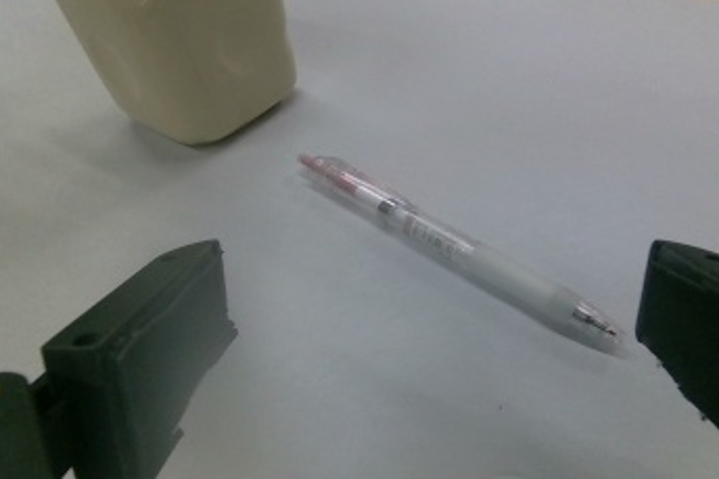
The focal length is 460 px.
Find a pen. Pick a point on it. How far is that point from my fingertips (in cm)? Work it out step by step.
Where the fingertips would meet: at (426, 254), depth ≈ 11.2 cm
Pen: at (552, 304), depth ≈ 14.8 cm
Forward = object depth - fingertip depth = 14.8 - 11.2 = 3.6 cm
Right of the fingertips ≈ 4.4 cm
Down from the fingertips ≈ 1.9 cm
Straight-line distance = √(forward² + right² + down²) = √(3.6² + 4.4² + 1.9²) = 6.0 cm
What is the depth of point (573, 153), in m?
0.211
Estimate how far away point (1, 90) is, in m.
0.288
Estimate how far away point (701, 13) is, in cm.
30.5
